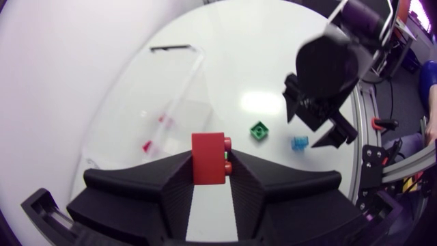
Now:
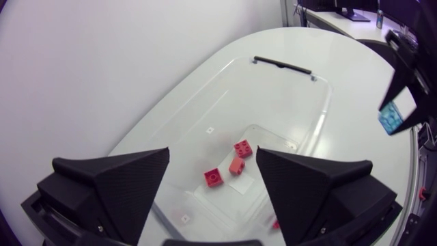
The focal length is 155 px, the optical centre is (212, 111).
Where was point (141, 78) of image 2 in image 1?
[85, 88]
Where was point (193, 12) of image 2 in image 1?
[116, 18]
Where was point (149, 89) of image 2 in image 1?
[95, 95]
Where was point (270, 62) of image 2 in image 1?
[159, 48]
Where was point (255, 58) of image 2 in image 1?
[150, 48]
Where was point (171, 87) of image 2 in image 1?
[112, 87]
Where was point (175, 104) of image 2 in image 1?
[117, 101]
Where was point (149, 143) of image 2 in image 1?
[92, 131]
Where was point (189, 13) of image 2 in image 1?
[113, 20]
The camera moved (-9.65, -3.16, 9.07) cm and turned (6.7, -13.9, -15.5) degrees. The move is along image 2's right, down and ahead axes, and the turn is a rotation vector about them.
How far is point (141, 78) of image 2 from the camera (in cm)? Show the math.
In image 1: (85, 88)
Lens distortion: too large to triangulate
Depth ≈ 48.7 cm
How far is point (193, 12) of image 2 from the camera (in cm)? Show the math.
In image 1: (116, 18)
Lens distortion: too large to triangulate
Depth ≈ 53.0 cm
